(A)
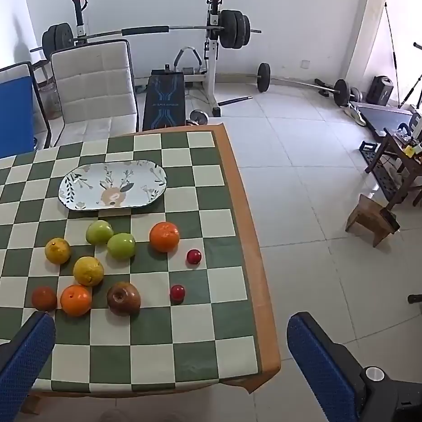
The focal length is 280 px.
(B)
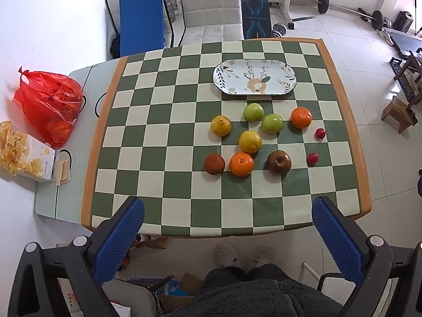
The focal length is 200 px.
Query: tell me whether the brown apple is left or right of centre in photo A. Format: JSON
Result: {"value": "left"}
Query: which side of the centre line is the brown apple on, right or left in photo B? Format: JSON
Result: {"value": "right"}
